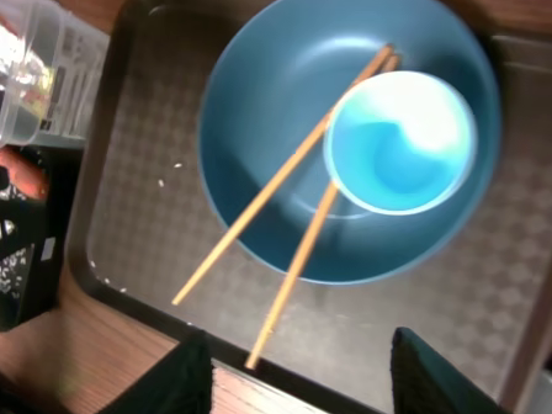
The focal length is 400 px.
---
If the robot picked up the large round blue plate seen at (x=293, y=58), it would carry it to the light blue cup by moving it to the right in the frame.
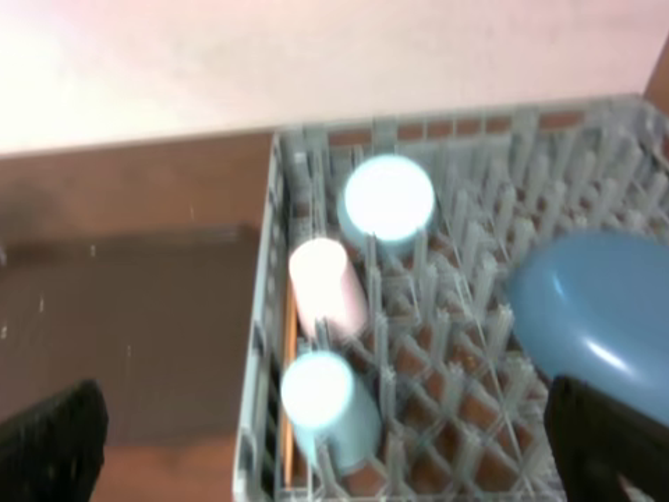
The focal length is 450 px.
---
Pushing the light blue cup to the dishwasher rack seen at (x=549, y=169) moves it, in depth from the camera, farther
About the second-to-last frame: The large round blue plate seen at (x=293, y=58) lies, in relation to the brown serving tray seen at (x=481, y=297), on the left side of it in the image.
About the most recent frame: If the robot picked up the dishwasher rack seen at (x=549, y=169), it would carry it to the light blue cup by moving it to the left in the frame.
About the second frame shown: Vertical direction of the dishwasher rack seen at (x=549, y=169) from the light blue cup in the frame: up
